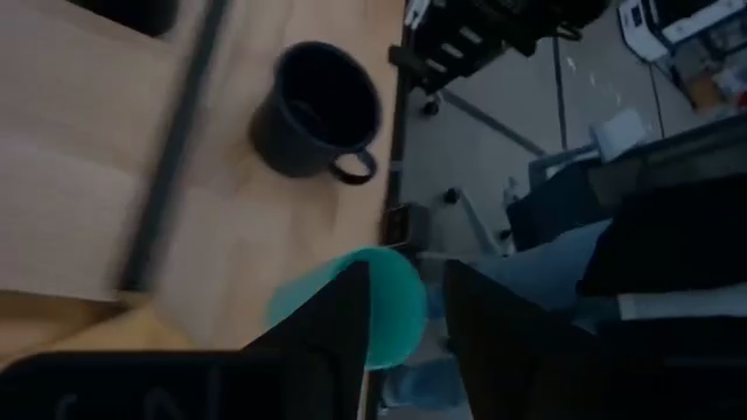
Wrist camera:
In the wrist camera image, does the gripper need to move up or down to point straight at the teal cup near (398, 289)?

Down.

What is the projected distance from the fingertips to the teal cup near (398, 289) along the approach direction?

Approximately 15.4 cm.

